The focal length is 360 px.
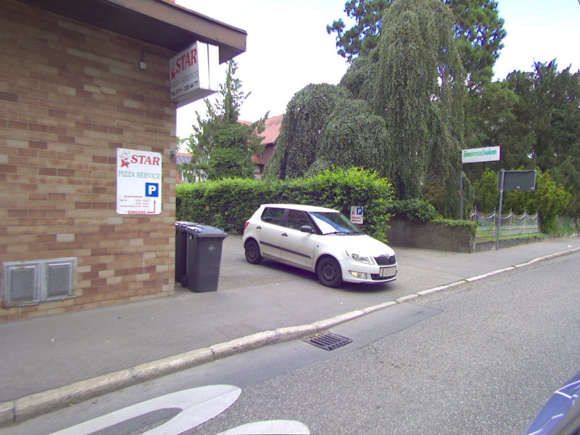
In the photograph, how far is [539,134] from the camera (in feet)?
88.8

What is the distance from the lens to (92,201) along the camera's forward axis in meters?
4.76

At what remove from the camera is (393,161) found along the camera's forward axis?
48.9ft

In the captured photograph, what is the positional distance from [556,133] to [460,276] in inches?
962

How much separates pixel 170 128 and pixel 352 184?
21.0ft

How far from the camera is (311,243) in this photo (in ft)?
24.3

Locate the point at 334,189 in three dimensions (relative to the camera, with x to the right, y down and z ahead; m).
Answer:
(1.37, -0.84, 11.13)

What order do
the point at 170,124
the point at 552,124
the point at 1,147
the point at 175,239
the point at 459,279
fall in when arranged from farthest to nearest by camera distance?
the point at 552,124 → the point at 459,279 → the point at 175,239 → the point at 170,124 → the point at 1,147

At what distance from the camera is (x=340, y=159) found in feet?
40.7

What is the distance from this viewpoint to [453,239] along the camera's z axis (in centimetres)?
1404

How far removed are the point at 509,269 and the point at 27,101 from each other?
1144 centimetres

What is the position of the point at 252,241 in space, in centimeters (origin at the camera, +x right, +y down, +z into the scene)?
(-92, 57, 882)

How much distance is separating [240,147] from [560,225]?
24305 mm

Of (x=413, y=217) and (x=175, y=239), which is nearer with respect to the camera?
(x=175, y=239)

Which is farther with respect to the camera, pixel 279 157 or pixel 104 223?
pixel 279 157

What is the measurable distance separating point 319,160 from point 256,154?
26407 mm

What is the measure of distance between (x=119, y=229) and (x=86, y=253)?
528mm

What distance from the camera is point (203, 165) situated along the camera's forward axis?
108 ft

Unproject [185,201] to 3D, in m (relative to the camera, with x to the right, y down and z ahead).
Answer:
(-5.67, -0.86, 19.27)

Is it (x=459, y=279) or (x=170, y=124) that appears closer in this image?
(x=170, y=124)

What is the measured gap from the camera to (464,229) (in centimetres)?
1380

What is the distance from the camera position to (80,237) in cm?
468

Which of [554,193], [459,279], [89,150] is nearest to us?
[89,150]
